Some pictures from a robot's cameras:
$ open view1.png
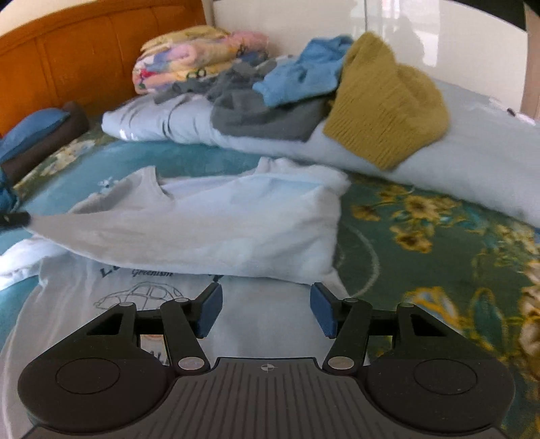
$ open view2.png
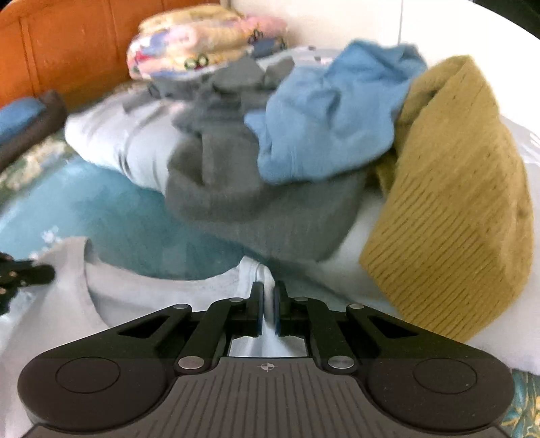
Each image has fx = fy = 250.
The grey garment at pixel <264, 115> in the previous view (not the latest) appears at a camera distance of 303 mm.
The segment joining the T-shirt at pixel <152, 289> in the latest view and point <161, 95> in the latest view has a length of 346 mm.
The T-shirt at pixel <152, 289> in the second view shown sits 165 mm from the camera.
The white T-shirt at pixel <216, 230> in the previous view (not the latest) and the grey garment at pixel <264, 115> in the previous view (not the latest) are 172 mm apart.
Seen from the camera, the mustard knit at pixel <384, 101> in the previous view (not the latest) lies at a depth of 242 mm.
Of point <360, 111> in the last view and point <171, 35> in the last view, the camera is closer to point <360, 111> in the last view.
